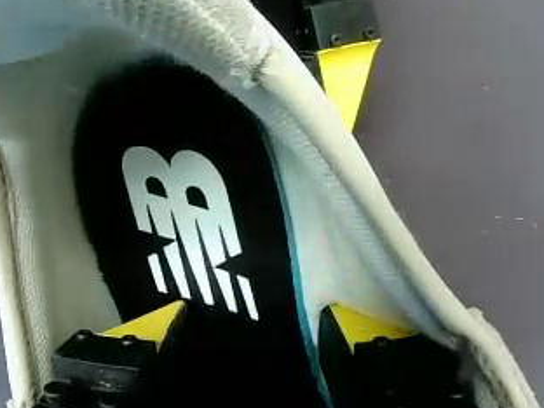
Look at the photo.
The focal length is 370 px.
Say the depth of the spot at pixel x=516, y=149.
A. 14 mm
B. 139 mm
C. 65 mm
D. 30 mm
B
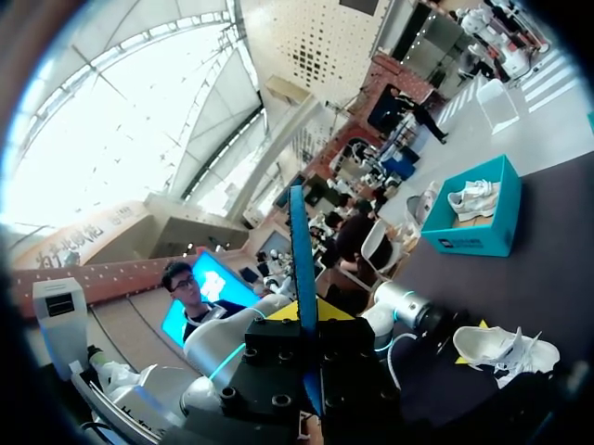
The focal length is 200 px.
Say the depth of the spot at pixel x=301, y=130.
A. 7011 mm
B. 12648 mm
A
